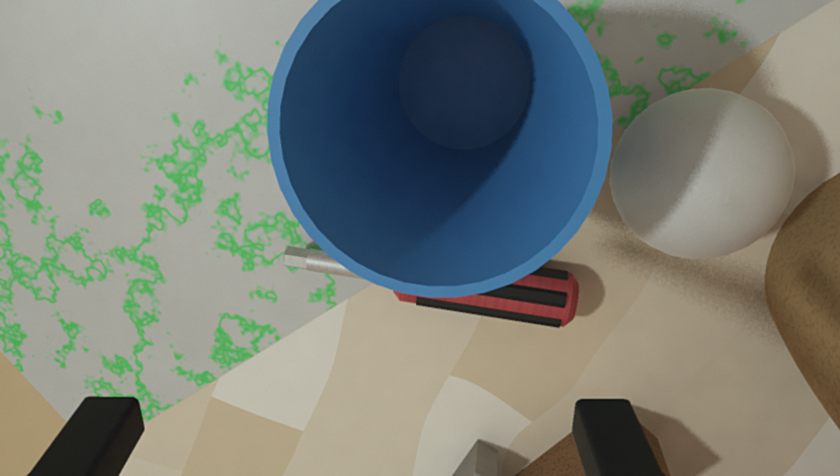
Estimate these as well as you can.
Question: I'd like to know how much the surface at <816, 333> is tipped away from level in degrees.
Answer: 88 degrees.

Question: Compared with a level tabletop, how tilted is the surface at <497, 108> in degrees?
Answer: 0 degrees.

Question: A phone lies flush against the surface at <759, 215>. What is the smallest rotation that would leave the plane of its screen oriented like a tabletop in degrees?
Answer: 29 degrees.

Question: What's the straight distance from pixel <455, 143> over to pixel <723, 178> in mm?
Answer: 98 mm.

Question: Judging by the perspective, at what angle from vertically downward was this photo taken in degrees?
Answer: 21 degrees.

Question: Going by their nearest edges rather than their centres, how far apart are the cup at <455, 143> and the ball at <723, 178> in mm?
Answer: 26 mm.

